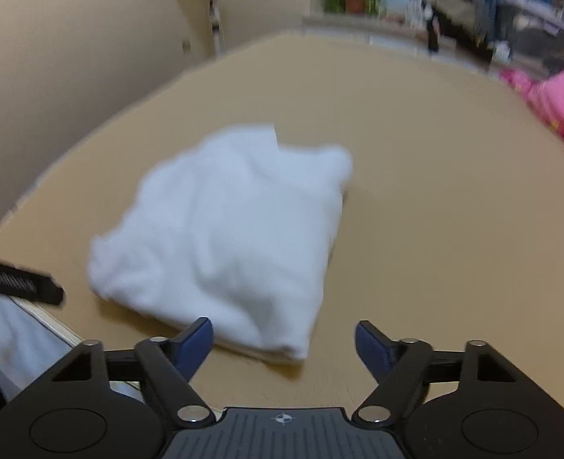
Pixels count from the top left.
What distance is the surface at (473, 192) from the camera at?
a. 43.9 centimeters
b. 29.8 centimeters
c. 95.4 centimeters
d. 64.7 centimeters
a.
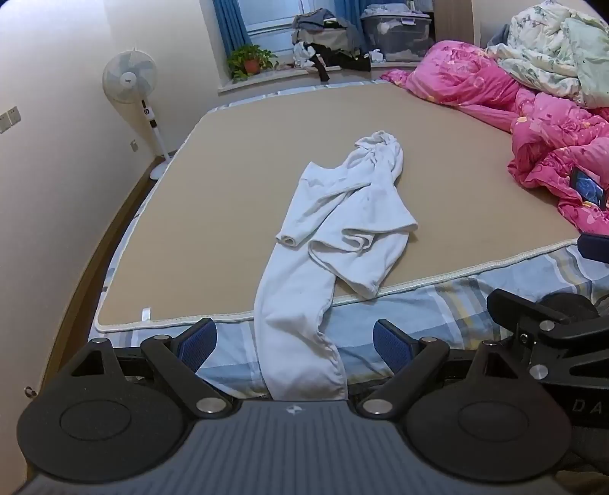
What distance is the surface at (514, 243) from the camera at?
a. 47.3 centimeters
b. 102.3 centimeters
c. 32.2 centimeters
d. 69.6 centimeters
a.
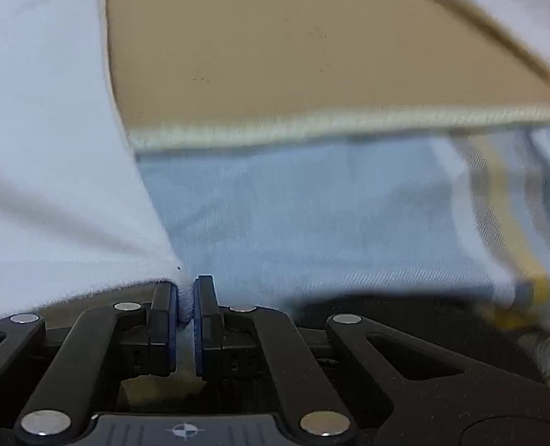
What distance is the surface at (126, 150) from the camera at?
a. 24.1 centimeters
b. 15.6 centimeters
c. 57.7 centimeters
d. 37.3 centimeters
a.
